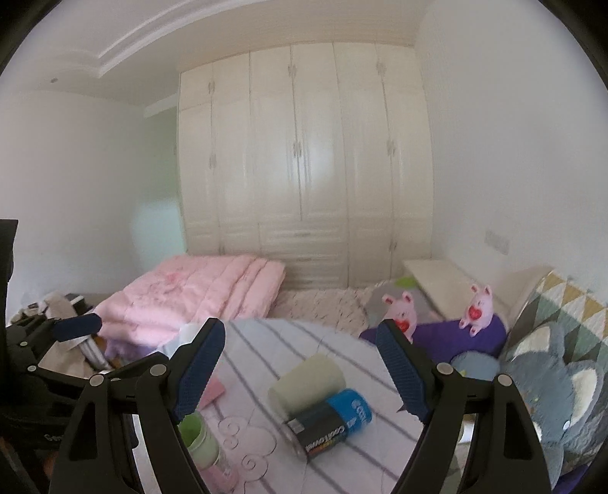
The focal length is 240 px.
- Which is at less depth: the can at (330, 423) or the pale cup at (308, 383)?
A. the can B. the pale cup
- A
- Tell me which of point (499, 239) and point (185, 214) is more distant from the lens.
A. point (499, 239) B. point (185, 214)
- B
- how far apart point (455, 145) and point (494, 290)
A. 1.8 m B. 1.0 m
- B
